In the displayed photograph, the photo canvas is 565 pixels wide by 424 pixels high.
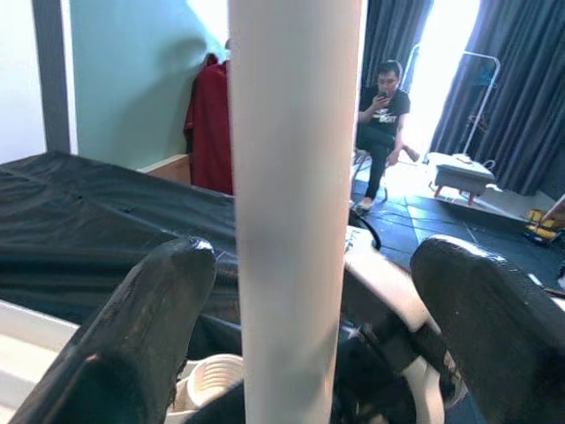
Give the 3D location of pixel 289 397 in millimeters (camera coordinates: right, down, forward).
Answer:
(1, 55, 105)

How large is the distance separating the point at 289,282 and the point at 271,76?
0.157ft

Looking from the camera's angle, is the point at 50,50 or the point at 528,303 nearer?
the point at 528,303

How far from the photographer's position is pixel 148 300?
6.7cm

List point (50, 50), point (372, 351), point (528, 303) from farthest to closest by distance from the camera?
point (50, 50), point (372, 351), point (528, 303)

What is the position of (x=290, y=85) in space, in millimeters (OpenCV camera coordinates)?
(1, -25, 71)

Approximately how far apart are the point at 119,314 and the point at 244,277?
0.116ft

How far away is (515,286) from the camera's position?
2.73 inches

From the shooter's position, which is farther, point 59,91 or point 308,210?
point 59,91

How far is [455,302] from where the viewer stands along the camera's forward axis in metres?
0.082

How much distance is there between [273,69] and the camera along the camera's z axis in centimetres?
7.0

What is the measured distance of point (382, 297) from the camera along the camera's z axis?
134 millimetres

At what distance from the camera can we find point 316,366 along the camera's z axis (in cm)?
10.4

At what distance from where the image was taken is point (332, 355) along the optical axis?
0.359 feet

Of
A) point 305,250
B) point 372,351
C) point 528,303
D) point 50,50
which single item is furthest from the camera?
point 50,50

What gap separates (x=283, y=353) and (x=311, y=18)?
82mm

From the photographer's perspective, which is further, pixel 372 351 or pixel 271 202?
pixel 372 351

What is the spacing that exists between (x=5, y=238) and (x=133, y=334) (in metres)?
0.569

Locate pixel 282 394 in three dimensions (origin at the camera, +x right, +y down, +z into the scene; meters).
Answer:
(-0.001, 0.054, 0.104)

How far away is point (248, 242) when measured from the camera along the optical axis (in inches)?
3.40

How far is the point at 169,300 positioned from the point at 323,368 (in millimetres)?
56

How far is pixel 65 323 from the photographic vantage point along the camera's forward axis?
1.036 ft

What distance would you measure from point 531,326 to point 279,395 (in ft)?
0.231
